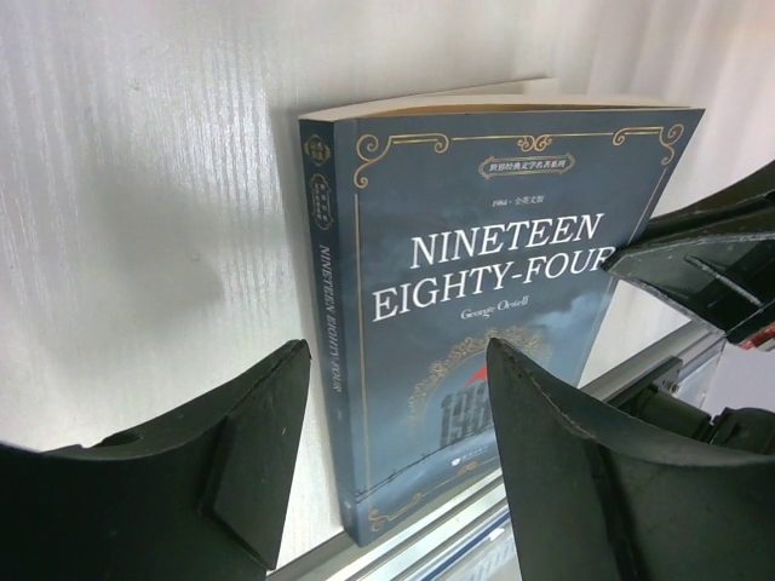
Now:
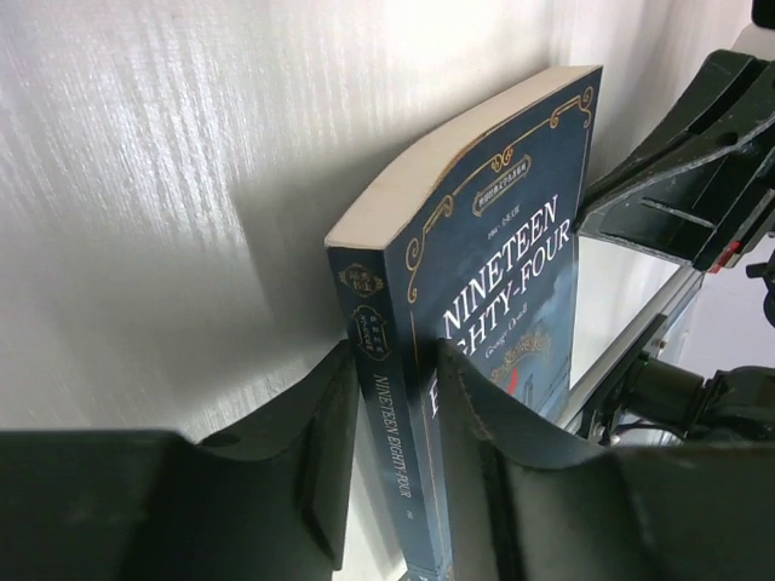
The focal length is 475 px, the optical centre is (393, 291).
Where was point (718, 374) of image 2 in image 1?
[726, 411]
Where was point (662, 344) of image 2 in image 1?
[675, 388]
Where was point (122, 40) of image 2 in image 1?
out of view
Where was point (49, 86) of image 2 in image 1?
out of view
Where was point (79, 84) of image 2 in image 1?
out of view
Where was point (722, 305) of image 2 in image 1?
[747, 366]
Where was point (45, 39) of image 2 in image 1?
out of view
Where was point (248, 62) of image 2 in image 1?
out of view
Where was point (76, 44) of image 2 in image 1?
out of view
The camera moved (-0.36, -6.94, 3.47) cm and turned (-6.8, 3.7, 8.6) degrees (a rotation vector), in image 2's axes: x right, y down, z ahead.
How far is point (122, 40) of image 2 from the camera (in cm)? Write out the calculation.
In image 1: out of view, so can't triangulate
Depth ~ 8.3 cm
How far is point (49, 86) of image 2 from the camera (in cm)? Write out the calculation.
In image 1: out of view, so can't triangulate
Depth ~ 7.7 cm
